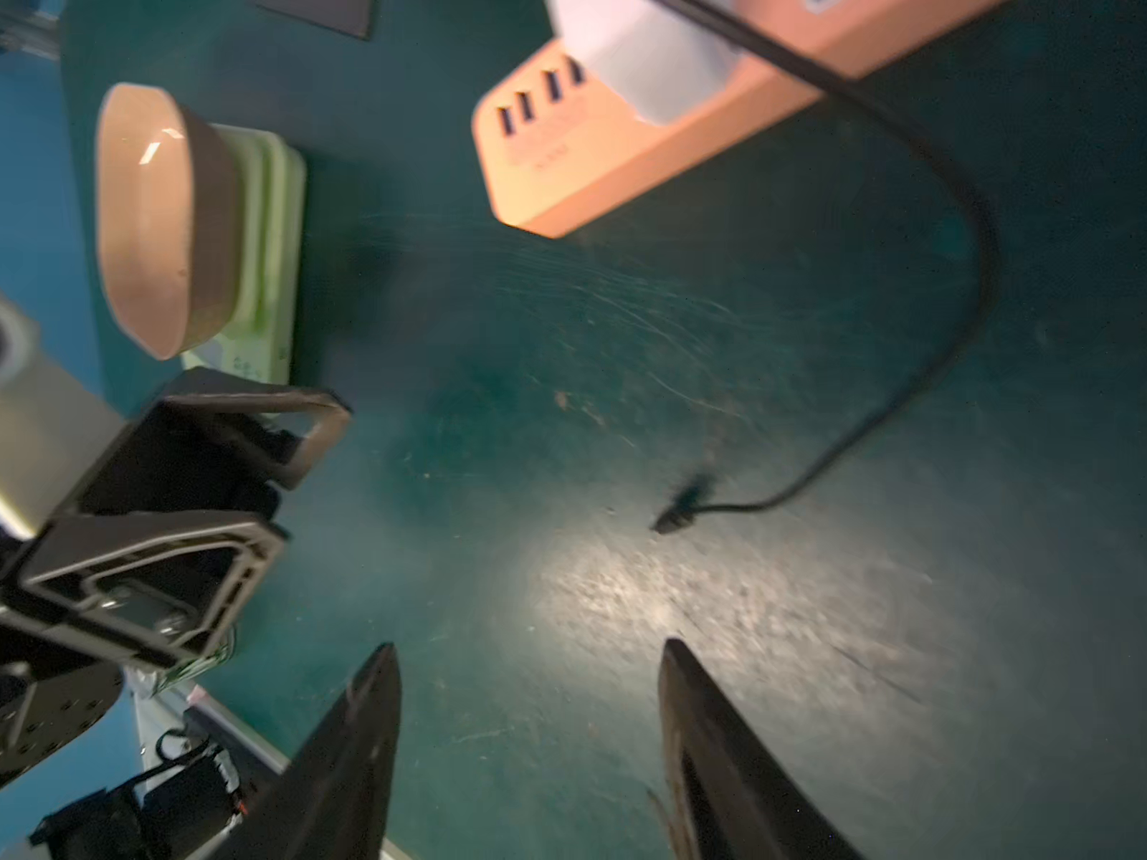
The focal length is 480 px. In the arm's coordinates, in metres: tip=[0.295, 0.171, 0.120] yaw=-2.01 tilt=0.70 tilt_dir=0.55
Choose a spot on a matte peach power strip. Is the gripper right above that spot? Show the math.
Matte peach power strip: at (573, 156)
Going straight down, the gripper lands at: (690, 519)
Error right in the picture: about -0.038 m
Error up in the picture: about 0.125 m
Picture right, in the arm's axes = (cos(yaw), sin(yaw)) = (cos(-2.01), sin(-2.01)) = (-0.425, -0.905)
Picture up, in the arm's axes = (-sin(yaw), cos(yaw)) = (0.905, -0.425)
Move = error right * picture right + error up * picture up = -0.038 * (-0.425, -0.905) + 0.125 * (0.905, -0.425) = (0.129, -0.019) m
New position = tip + move = (0.295, 0.171) + (0.129, -0.019) = (0.424, 0.152) m
Distance to move = sqrt(0.129^2 + (-0.019)^2) = 0.130 m
Lined up (within 0.02 m)? 0.130 >= 0.02, so no
